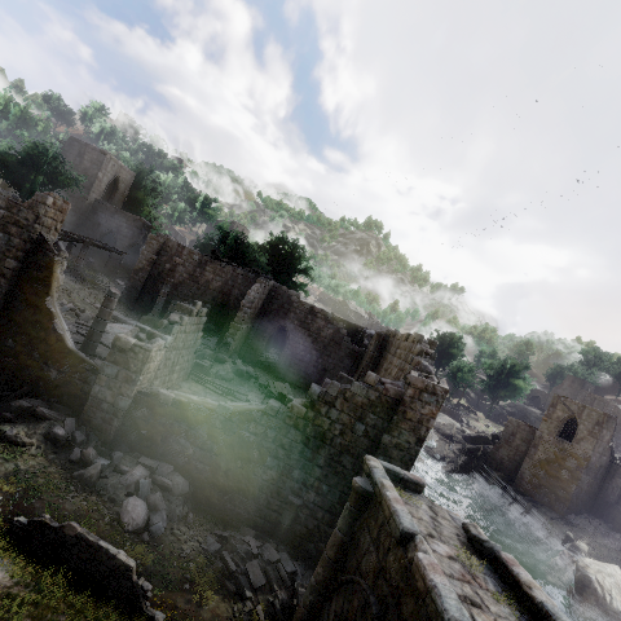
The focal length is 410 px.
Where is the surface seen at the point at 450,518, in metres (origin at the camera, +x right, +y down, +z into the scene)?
(3.28, 4.87, 9.46)

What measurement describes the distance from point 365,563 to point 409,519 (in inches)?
56.5

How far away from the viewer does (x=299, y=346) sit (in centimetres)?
3403

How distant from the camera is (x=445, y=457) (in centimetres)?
5017

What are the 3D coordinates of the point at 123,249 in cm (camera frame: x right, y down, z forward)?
(-1857, -600, 4174)

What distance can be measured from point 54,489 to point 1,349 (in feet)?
20.3

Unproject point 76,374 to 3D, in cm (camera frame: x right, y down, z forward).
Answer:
(-818, 228, 1460)

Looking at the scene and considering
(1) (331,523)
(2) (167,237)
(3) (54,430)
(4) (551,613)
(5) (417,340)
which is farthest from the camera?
(2) (167,237)

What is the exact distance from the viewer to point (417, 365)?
15.2 metres

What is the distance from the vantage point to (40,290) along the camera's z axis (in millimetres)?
14761

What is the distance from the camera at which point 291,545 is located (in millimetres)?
14153

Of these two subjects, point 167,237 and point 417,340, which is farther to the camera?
point 167,237

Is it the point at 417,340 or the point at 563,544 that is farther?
the point at 563,544

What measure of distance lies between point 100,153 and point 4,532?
131 feet

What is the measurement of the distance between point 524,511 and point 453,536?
131 ft

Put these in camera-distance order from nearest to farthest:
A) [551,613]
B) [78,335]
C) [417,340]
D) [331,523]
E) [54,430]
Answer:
[551,613] < [54,430] < [331,523] < [417,340] < [78,335]

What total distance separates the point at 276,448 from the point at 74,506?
6.10 meters

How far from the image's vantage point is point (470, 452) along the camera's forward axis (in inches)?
2044

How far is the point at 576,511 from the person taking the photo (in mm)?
41009

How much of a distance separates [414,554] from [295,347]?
27.8 meters

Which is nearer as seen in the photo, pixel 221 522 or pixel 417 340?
pixel 221 522

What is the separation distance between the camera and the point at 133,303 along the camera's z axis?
34444 millimetres

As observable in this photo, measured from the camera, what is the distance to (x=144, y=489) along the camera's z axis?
12.7 metres
